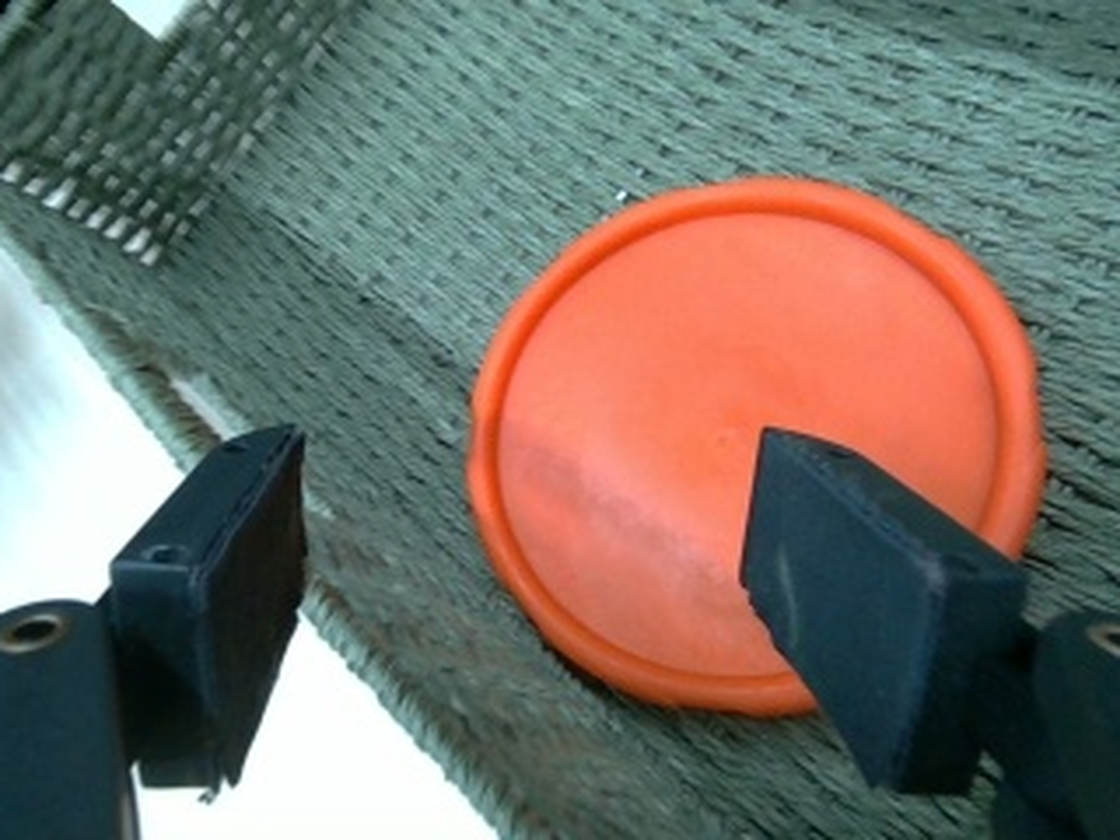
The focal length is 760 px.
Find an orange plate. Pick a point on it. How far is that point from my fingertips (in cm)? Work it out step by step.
Where the fingertips would meet: pixel (510, 464), depth ≈ 11.2 cm
Orange plate: pixel (757, 306), depth ≈ 21.9 cm
Ahead = object depth − fingertip depth = 21.9 − 11.2 = 10.7 cm
Right of the fingertips ≈ 8.0 cm
Down from the fingertips ≈ -3.9 cm
Distance = √(ahead² + right² + down²) = √(10.7² + 8.0² + (-3.9)²) = 13.9 cm
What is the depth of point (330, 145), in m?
0.346
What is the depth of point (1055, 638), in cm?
6.3
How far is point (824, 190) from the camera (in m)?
0.214
